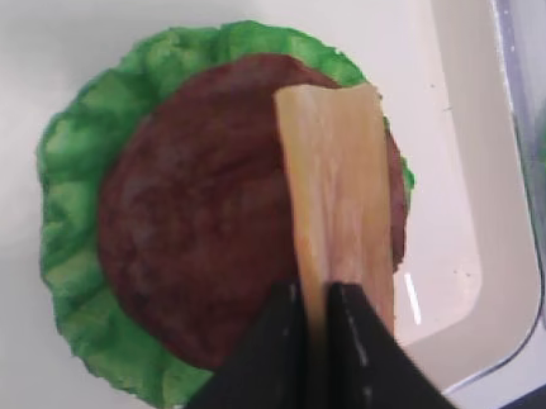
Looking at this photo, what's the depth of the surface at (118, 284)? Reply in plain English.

The surface at (118, 284) lies at roughly 0.168m from the camera.

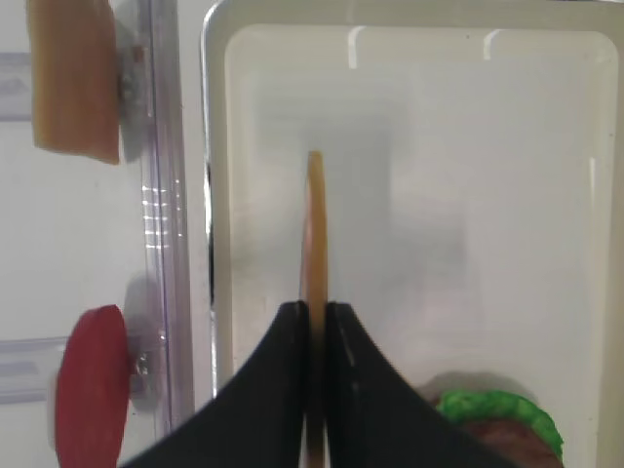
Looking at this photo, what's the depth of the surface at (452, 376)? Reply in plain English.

The surface at (452, 376) lies at roughly 0.290m from the camera.

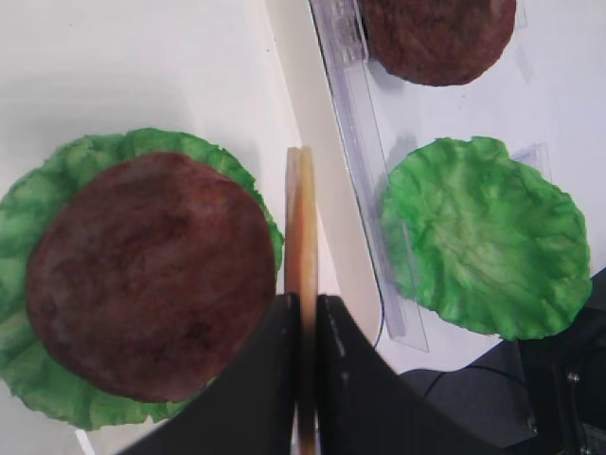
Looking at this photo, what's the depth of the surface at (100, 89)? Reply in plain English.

The surface at (100, 89) lies at roughly 0.196m from the camera.

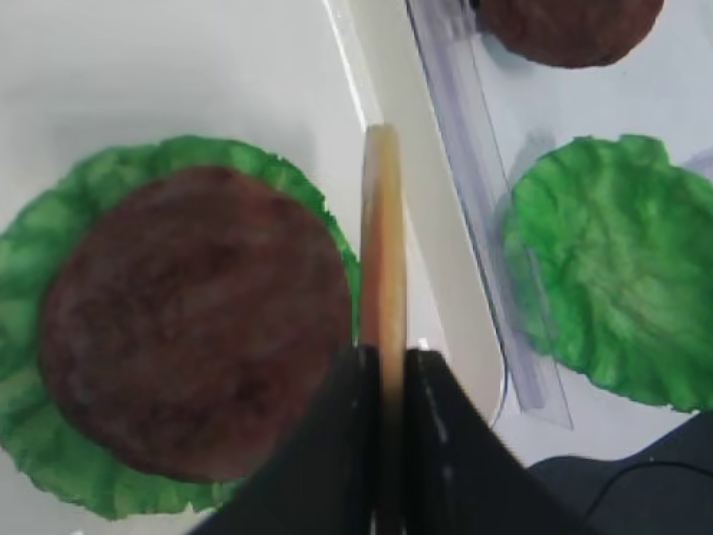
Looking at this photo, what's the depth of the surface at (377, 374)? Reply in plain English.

The surface at (377, 374) lies at roughly 0.107m from the camera.

